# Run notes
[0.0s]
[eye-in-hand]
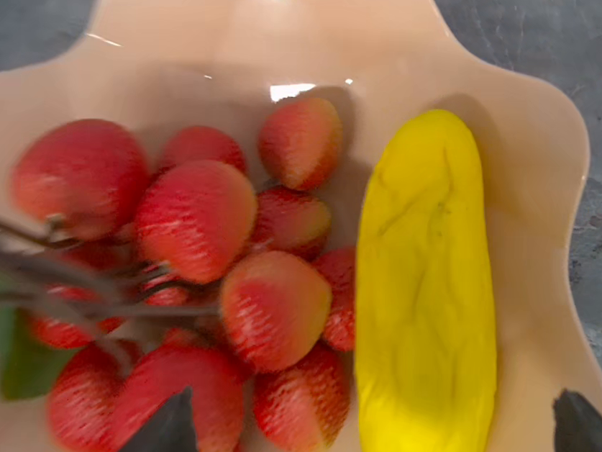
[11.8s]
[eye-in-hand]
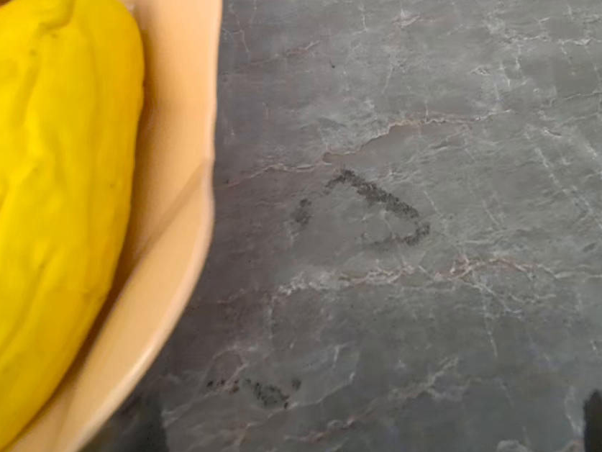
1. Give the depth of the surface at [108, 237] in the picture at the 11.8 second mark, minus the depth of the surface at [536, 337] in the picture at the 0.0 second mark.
-1.6 inches.
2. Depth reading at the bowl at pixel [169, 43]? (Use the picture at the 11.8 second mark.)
5.9 inches.
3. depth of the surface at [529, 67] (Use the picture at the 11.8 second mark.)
7.9 inches.
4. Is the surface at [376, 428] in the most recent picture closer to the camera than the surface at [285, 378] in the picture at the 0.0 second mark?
Yep.
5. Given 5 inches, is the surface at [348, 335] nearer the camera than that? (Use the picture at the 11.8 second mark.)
Nope.
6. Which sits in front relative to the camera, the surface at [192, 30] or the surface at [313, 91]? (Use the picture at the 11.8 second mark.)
The surface at [192, 30].
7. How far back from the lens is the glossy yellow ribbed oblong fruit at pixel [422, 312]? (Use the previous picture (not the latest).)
5.8 inches.
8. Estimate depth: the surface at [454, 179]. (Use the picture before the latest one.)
6.0 inches.
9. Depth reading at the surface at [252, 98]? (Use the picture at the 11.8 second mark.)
8.2 inches.
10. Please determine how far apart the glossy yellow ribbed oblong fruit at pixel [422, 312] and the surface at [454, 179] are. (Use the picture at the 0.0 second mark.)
1.6 inches.
